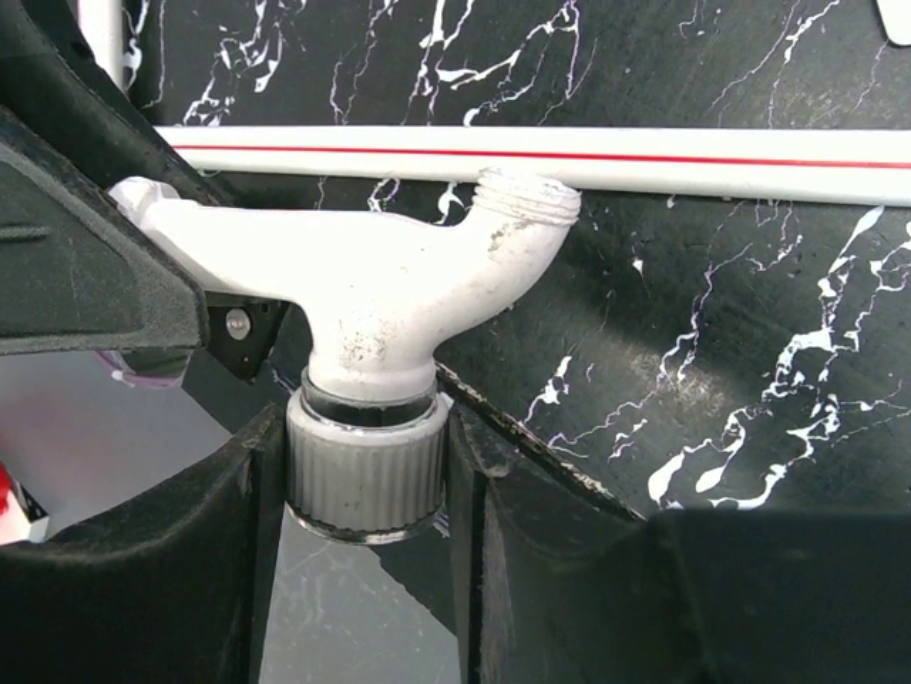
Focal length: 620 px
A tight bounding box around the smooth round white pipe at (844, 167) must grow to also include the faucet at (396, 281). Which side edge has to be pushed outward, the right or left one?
left

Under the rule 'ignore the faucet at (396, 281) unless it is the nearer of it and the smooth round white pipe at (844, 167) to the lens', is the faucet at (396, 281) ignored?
no

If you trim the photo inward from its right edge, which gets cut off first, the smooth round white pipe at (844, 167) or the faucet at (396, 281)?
the smooth round white pipe

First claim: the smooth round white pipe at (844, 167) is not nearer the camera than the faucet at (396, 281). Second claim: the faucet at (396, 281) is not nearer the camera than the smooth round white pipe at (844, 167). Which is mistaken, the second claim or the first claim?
the second claim

